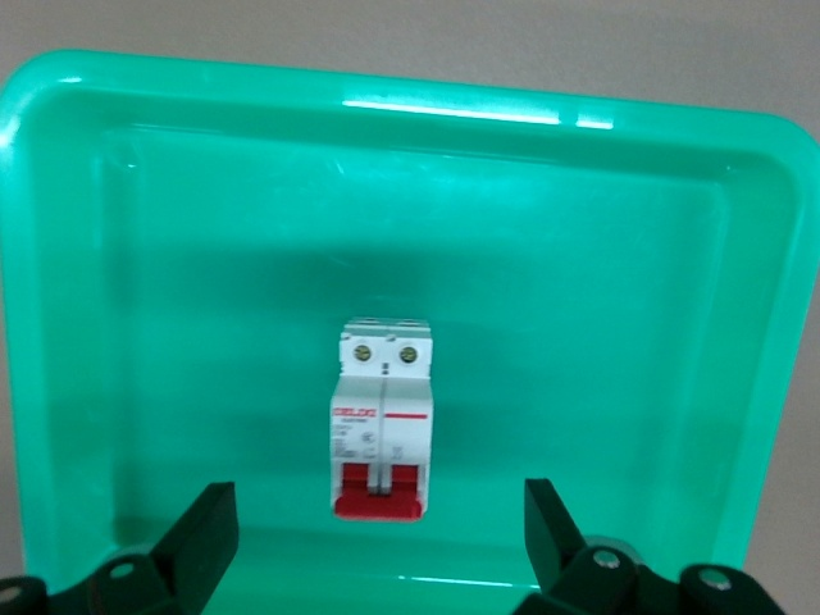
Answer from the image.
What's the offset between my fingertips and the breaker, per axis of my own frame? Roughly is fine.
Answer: 0 centimeters to the right, then 2 centimeters up, then 2 centimeters forward.
